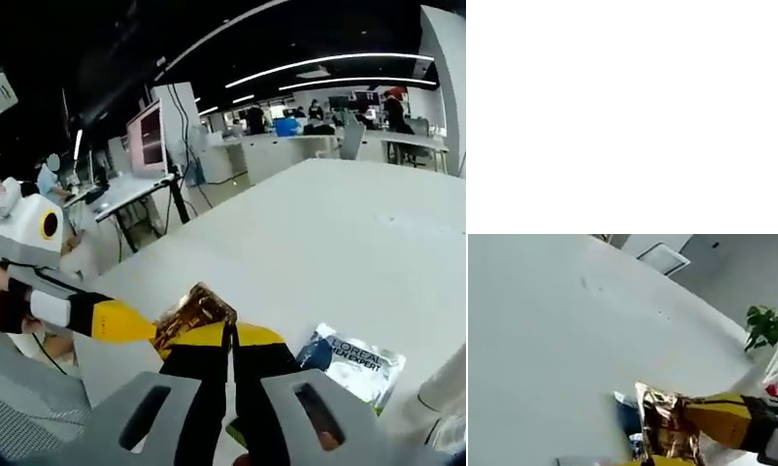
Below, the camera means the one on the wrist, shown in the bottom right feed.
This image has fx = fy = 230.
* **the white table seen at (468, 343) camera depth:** 22.2 cm
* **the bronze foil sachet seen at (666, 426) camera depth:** 15.0 cm
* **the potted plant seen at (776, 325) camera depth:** 86.5 cm
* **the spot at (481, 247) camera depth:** 37.9 cm
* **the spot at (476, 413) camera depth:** 17.5 cm
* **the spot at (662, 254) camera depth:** 122.2 cm
